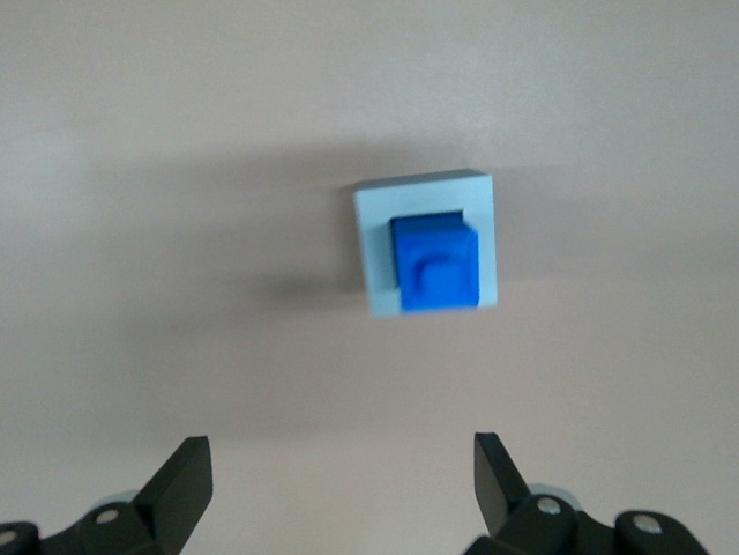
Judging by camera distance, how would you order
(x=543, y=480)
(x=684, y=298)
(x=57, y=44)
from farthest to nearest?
1. (x=543, y=480)
2. (x=684, y=298)
3. (x=57, y=44)

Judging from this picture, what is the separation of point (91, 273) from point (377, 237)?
272 millimetres

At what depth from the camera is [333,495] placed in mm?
454

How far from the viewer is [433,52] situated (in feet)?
1.119

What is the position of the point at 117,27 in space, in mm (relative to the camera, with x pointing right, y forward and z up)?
(-199, 341, 194)

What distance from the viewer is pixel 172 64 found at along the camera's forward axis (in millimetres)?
347

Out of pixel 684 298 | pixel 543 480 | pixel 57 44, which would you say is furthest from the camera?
pixel 543 480

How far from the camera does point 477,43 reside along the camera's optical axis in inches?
13.33

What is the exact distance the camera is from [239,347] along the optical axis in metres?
0.413

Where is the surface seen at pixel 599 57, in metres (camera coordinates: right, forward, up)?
(0.173, 0.340, 0.170)

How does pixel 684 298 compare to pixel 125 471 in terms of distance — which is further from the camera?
pixel 125 471

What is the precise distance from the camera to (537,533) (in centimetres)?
8.6

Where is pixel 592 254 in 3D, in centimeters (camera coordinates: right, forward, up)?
(18.9, 38.3, 2.0)

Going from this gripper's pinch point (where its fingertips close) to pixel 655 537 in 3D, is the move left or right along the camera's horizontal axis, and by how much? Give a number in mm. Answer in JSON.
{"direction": "right", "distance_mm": 63}

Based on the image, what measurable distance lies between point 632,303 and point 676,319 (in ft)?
0.147

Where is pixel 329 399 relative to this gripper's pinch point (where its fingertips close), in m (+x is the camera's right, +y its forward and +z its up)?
(-0.033, 0.270, -0.062)

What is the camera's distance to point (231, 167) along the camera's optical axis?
36.9 cm

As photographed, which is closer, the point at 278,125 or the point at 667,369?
the point at 278,125

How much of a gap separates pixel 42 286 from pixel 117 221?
0.099m

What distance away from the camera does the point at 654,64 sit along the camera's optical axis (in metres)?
0.340

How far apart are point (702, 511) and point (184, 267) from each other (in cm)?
56.5

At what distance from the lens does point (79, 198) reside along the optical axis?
0.378 m

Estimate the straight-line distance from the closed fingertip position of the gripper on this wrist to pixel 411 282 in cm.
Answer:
12.9

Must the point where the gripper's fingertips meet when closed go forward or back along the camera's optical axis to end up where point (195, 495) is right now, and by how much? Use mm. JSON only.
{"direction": "back", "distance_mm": 27}

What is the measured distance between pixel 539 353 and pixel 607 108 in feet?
0.703

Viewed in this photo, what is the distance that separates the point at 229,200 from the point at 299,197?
0.198 feet

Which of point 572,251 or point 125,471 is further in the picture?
point 125,471
